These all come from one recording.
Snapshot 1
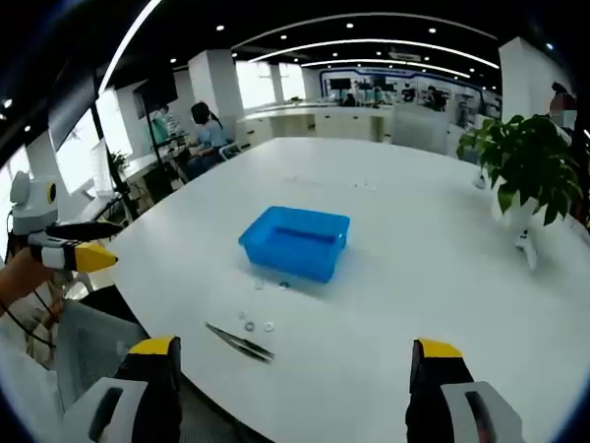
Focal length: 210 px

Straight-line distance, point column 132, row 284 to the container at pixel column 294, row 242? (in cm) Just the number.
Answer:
38.5
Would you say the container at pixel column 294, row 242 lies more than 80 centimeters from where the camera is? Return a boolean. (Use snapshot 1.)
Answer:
false
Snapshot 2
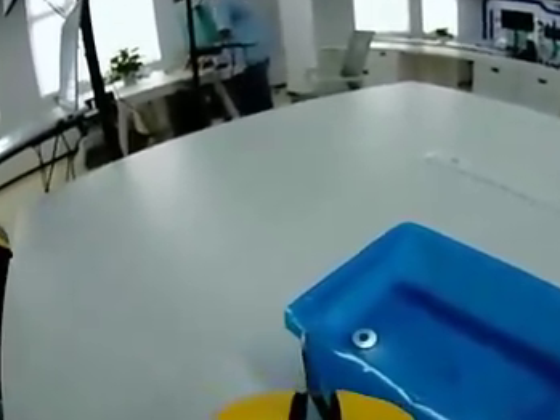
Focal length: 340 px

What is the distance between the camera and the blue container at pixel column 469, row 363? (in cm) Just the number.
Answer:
17.3
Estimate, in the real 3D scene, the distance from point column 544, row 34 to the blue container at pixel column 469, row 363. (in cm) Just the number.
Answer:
538.3
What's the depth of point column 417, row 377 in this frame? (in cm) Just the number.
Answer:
17.3
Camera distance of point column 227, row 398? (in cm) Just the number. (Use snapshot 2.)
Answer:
18.2
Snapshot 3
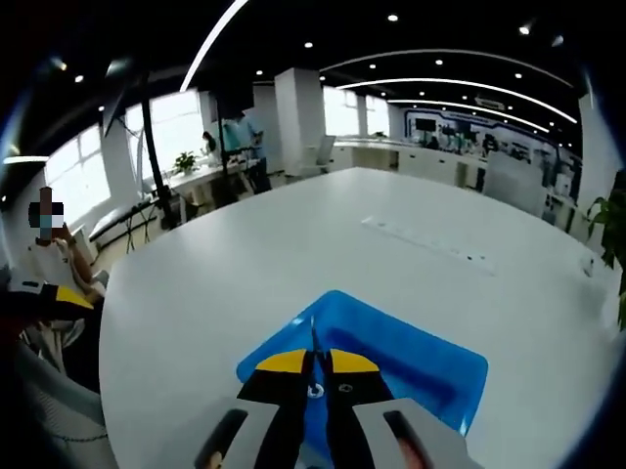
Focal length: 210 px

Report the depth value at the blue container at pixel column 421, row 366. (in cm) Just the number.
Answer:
14.8
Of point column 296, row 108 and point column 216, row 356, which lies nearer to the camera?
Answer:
point column 216, row 356
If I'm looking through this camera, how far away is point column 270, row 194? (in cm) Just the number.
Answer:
69.2
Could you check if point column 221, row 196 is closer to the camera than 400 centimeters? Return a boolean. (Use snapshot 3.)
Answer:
true
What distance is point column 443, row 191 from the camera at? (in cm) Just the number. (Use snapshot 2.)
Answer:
36.6
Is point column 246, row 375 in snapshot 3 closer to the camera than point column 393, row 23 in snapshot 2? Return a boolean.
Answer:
true
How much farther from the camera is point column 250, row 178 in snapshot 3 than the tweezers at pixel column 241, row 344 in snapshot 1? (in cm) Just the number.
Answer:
172.7
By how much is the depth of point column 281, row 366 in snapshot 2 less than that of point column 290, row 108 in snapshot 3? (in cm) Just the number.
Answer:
257.3
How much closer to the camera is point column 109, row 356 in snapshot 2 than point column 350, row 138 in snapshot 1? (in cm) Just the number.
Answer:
217.8
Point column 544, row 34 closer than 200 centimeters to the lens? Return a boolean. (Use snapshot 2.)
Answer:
false
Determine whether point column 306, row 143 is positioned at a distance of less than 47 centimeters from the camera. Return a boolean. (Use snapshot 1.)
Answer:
false
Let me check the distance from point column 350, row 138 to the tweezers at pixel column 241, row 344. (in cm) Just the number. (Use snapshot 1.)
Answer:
258.3
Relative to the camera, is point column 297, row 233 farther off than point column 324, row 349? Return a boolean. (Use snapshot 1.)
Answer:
true
